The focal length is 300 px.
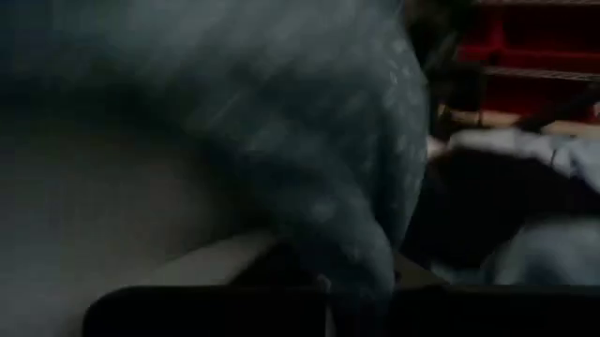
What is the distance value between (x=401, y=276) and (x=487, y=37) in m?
1.96

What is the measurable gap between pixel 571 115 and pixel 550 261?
468 millimetres

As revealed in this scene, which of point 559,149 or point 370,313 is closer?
point 370,313

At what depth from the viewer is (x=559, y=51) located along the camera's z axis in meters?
1.50

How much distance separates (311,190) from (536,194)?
322mm

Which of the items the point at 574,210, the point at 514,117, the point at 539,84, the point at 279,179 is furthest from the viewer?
the point at 539,84

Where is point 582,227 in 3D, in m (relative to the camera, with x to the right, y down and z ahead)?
(0.141, 0.028, 0.151)

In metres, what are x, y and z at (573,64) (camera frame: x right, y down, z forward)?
(1.310, -0.522, 1.452)

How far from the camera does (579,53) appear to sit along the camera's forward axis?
145.6cm

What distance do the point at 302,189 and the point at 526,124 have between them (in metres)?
0.57

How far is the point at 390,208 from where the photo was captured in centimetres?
8.6

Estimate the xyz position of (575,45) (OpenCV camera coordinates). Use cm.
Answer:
(137.5, -63.9, 151.5)

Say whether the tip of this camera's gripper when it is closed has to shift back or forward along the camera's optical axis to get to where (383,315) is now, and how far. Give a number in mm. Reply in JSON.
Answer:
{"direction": "back", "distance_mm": 53}

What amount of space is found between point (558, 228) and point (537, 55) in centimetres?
178.6

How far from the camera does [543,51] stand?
1503 mm

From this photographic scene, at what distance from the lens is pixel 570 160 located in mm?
359

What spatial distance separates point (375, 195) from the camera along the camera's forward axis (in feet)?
0.28

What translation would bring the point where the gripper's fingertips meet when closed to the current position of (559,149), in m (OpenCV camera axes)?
(0.308, -0.047, 0.261)

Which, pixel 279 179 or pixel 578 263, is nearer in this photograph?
pixel 279 179

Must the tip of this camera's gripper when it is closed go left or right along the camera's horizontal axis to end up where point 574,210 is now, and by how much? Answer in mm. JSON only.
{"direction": "right", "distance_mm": 246}

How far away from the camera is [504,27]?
159.3 cm

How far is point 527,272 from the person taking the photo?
0.14 meters

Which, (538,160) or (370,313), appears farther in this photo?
(538,160)

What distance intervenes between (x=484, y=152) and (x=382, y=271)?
37.5 cm

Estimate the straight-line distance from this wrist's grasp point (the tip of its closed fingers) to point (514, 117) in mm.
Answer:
690

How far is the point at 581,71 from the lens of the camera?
1457 millimetres

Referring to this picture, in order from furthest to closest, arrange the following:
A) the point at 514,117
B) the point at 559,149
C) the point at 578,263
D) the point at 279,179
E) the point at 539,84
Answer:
1. the point at 539,84
2. the point at 514,117
3. the point at 559,149
4. the point at 578,263
5. the point at 279,179
